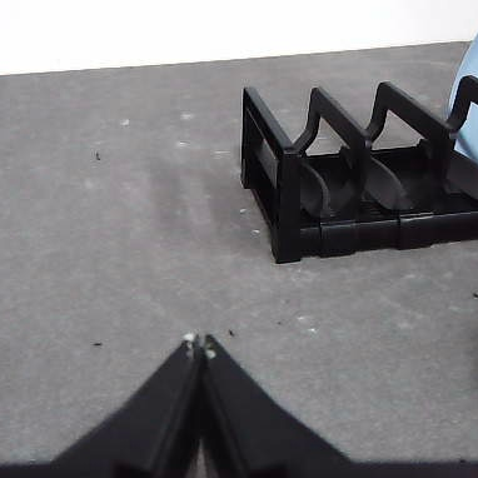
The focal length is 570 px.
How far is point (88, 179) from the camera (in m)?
0.47
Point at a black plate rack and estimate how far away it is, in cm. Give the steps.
Location: (358, 198)
Edges: (411, 97), (419, 247)
Size in the image = sqrt((419 - 411)^2 + (247 - 97)^2) = 150 px
Physical size: about 10.3 cm
Distance = focal length * physical size / size in the image = 570 * 10.3 / 150 = 39.1 cm
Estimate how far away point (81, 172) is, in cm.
48.1
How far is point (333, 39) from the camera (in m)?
0.78
